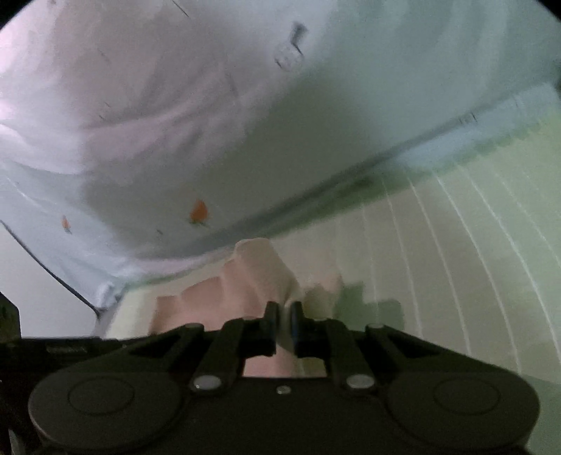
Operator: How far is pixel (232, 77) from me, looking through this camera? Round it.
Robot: 26 cm
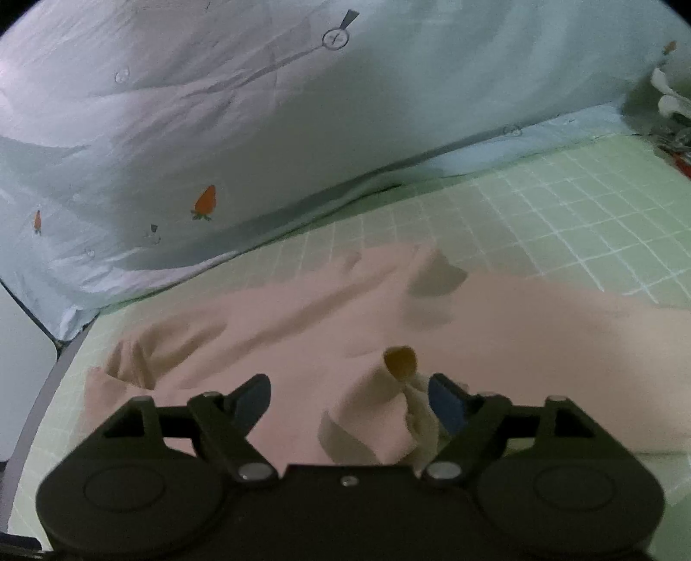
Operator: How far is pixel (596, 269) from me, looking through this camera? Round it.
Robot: 18 cm
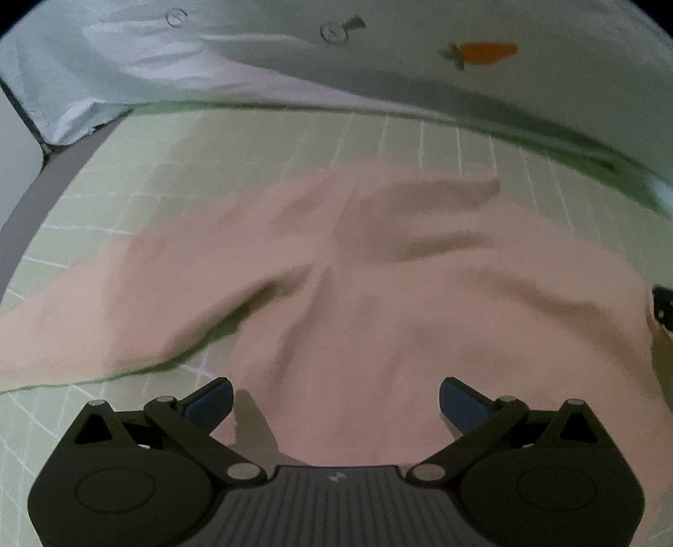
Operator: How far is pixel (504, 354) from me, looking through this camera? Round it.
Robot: 16 cm
